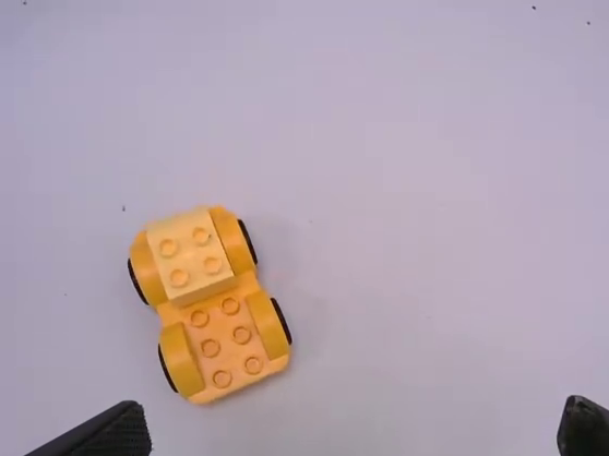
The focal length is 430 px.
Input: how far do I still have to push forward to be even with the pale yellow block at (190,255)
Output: Approx. 112mm.
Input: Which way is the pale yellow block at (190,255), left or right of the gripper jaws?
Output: Left, I think.
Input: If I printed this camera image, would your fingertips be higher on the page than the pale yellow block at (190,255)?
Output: No.
